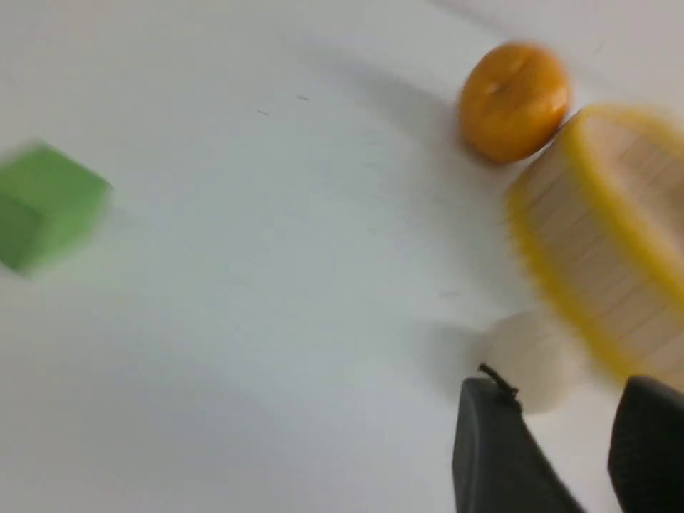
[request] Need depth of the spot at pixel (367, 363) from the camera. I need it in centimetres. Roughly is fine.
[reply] About 31 centimetres.
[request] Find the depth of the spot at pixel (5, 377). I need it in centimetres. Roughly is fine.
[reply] About 20 centimetres.
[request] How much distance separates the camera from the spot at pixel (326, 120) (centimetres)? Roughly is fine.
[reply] About 44 centimetres.
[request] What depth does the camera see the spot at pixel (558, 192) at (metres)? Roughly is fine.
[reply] About 0.42 metres.
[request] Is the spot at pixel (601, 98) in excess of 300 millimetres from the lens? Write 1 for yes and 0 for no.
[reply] 1
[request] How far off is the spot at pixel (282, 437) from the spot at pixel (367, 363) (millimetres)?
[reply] About 70 millimetres.
